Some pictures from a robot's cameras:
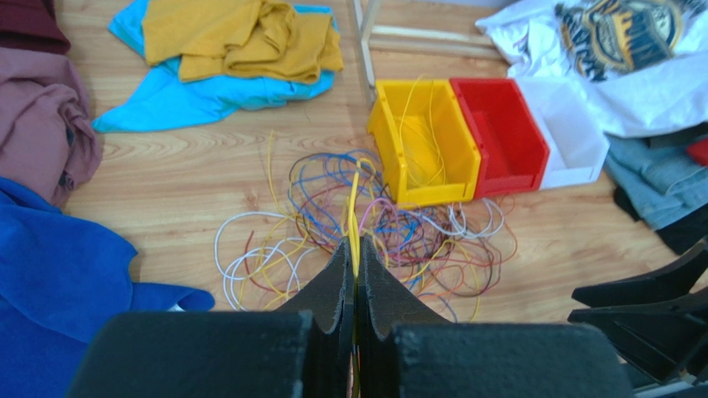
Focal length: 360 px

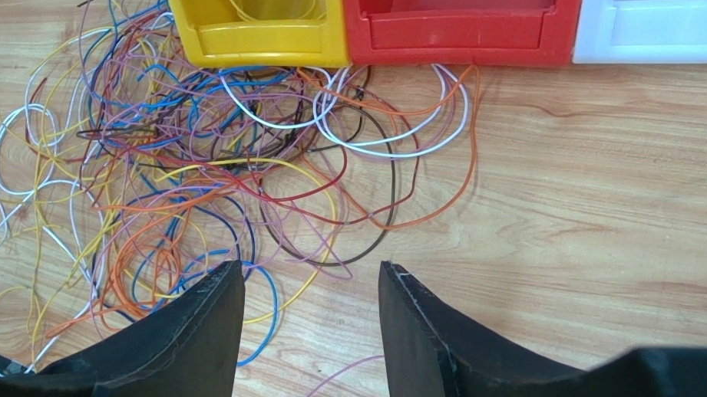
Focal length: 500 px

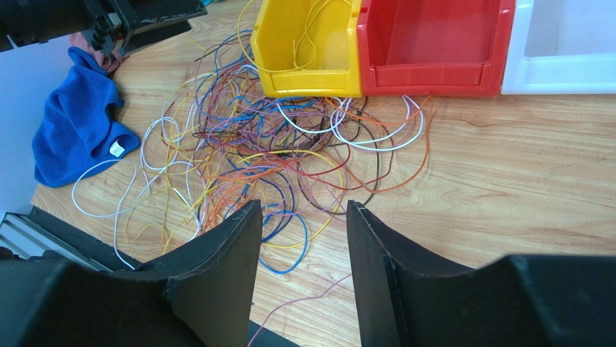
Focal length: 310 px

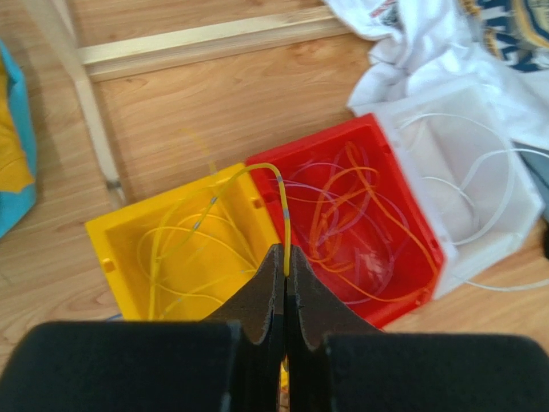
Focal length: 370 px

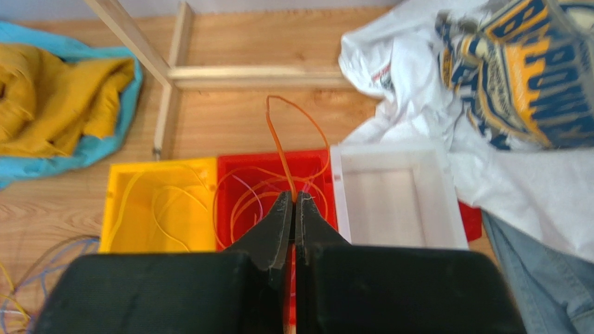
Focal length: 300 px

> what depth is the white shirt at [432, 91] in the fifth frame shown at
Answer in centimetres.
approx. 32.6 cm
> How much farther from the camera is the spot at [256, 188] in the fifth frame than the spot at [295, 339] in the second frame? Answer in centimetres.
7.3 cm
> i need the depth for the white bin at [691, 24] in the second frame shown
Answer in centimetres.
approx. 24.0 cm
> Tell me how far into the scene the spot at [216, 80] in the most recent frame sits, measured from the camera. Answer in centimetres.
approx. 41.3 cm
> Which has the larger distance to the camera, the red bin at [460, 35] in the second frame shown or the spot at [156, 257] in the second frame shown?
the spot at [156, 257] in the second frame shown
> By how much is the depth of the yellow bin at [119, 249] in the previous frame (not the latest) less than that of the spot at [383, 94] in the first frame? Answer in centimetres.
22.0 cm
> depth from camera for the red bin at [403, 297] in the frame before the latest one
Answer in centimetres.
approx. 32.2 cm
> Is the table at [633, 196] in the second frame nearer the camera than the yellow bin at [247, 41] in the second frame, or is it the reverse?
the table
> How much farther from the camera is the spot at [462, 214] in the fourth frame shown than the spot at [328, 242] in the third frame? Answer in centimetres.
8.0 cm
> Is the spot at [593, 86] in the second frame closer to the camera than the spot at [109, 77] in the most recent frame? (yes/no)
yes
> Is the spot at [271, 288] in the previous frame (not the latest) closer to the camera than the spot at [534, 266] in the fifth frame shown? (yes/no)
yes
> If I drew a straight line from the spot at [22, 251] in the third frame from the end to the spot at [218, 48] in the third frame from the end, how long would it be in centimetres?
approx. 51.9 cm
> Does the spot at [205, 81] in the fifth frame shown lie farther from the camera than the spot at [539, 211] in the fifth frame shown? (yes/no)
yes
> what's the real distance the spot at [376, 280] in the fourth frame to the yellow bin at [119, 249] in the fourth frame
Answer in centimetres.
approx. 23.4 cm
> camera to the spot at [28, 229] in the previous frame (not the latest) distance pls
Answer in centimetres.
approx. 31.9 cm
